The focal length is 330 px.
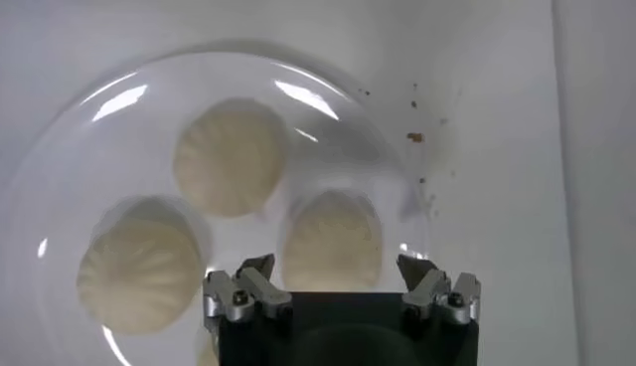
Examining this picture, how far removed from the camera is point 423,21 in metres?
0.286

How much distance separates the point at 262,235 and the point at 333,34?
0.176m

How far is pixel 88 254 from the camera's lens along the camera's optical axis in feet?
0.781

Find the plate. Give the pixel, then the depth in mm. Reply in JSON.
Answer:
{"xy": [397, 149], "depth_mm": 278}

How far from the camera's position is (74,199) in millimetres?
235

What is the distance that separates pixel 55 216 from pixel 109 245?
4.2cm

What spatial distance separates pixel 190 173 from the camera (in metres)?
0.249

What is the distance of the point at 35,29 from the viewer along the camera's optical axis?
242mm

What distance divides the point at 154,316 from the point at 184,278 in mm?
35

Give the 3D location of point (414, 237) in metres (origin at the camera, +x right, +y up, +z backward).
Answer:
(0.077, -0.043, -0.267)

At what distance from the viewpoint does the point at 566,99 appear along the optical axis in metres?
0.304

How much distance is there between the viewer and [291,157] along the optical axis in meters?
0.259

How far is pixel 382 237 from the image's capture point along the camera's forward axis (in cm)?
26.3

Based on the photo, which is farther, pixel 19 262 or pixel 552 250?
pixel 552 250

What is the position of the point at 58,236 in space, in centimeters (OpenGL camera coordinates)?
(-19.1, -3.8, -23.4)

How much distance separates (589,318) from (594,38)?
0.257 metres

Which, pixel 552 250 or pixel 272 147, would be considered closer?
pixel 272 147
